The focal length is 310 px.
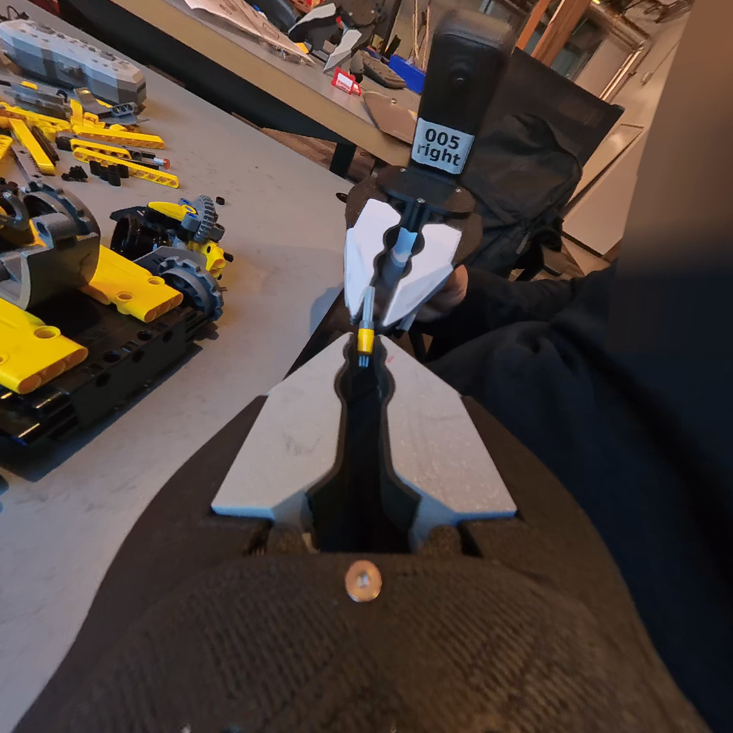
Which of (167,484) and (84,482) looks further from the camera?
(84,482)

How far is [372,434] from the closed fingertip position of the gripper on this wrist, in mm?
62

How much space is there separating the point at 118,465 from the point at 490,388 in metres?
0.175

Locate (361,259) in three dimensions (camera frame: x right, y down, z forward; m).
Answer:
(-0.003, -0.057, 0.165)

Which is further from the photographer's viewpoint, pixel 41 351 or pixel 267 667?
pixel 41 351

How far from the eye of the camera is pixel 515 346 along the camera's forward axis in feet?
0.627

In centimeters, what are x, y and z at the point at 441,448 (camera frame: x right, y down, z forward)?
(1.9, 2.1, 7.8)

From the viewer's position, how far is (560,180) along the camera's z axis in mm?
785

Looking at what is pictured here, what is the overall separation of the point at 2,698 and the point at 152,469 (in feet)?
0.220

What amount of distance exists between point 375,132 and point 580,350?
431 mm

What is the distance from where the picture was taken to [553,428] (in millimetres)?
137

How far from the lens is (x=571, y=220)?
15.452ft

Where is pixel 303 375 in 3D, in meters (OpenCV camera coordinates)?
(-0.021, 0.003, 0.103)

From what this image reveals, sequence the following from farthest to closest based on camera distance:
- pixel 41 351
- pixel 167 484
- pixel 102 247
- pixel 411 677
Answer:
pixel 102 247 → pixel 41 351 → pixel 167 484 → pixel 411 677

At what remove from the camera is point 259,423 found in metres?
0.085

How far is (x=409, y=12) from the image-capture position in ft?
13.926

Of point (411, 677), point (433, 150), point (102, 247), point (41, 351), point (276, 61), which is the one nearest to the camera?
point (411, 677)

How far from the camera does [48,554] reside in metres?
0.104

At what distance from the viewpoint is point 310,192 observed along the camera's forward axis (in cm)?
39.5

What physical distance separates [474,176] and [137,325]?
0.919m

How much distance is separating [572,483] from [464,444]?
2.83 inches

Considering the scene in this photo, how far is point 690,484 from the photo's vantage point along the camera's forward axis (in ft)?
0.362

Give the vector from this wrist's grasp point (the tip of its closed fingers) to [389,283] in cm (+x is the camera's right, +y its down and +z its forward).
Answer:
(1.7, -4.7, 7.8)

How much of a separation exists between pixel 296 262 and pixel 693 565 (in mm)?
293

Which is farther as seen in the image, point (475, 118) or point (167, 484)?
point (475, 118)

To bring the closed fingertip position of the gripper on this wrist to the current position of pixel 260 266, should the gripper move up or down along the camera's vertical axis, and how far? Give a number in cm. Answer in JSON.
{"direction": "up", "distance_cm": 6.8}

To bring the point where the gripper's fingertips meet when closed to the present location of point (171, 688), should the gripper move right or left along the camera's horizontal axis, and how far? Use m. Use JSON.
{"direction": "left", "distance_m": 0.025}
